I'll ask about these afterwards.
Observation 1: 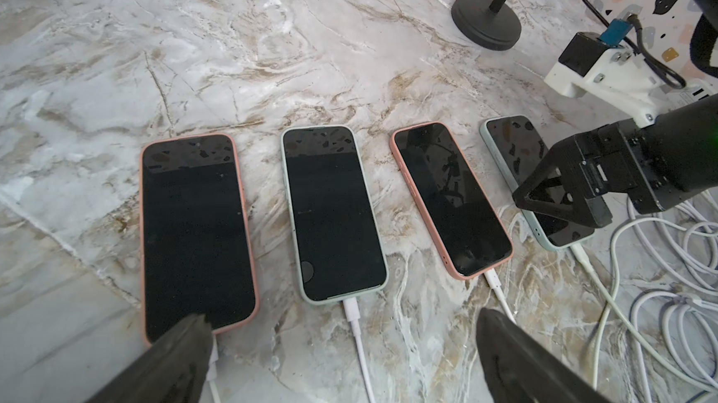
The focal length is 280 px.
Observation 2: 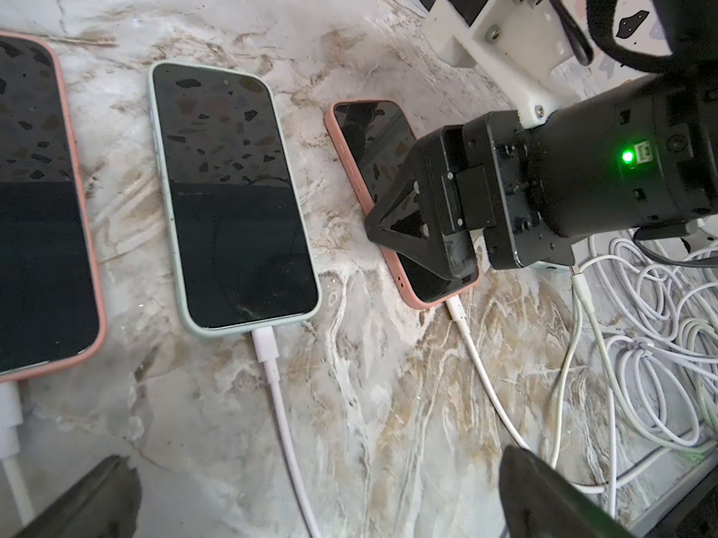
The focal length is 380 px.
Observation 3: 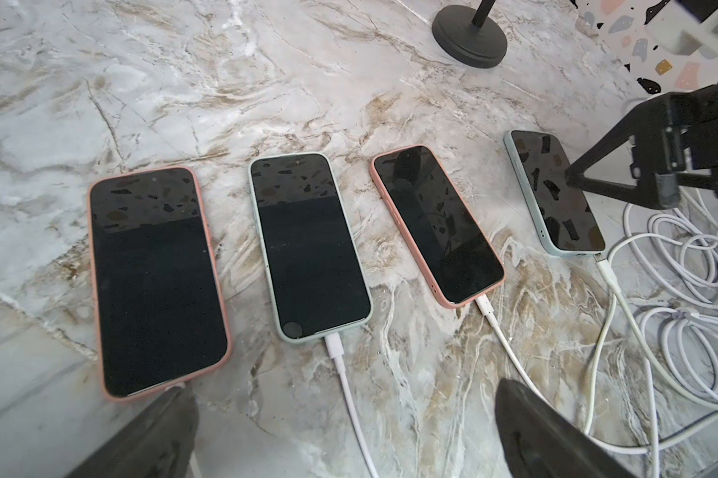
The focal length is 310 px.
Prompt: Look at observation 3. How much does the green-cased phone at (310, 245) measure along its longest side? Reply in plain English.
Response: It's 5.7 inches long.

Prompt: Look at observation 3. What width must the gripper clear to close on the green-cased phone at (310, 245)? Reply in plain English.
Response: roughly 2.8 inches

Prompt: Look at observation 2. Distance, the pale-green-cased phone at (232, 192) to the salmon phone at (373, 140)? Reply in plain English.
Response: My estimate is 4.6 inches.

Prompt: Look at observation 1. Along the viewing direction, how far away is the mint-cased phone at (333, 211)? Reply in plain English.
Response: 9.4 inches from the camera.

